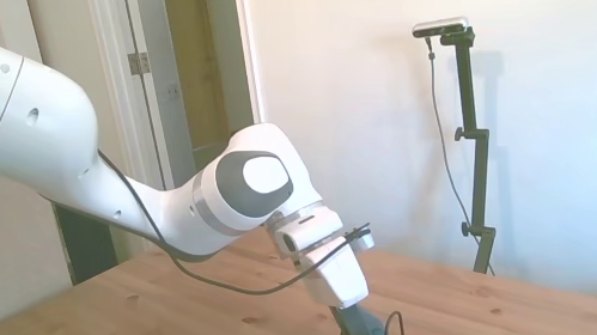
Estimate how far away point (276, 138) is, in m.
0.62
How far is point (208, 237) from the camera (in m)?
0.56
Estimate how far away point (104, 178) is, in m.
0.53
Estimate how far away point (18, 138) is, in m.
0.39
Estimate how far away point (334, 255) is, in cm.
52.9
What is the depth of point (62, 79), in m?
0.43
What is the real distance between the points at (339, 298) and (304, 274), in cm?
17.0
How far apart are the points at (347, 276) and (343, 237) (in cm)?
4.6
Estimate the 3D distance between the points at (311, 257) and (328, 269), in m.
0.02
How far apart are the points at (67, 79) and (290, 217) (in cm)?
29.6
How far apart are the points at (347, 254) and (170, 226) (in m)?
0.22
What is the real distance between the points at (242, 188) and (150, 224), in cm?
13.4
